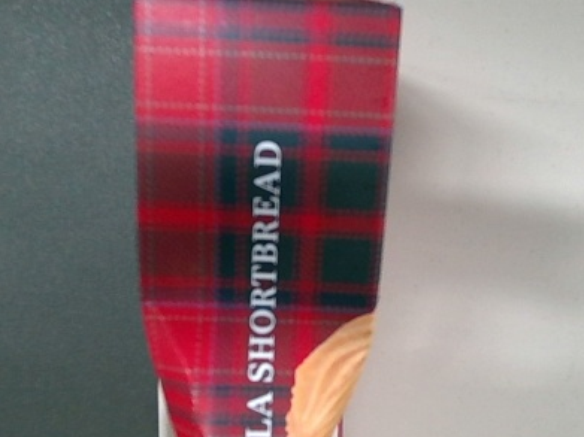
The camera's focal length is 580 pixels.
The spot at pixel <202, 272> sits 3.7 inches from the camera.
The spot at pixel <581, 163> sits 7.6 inches from the camera.
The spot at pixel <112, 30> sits 7.5 inches from the camera.
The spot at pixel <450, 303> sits 7.9 inches from the camera.
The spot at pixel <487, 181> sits 7.7 inches from the camera.
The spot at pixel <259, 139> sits 3.6 inches from the camera.
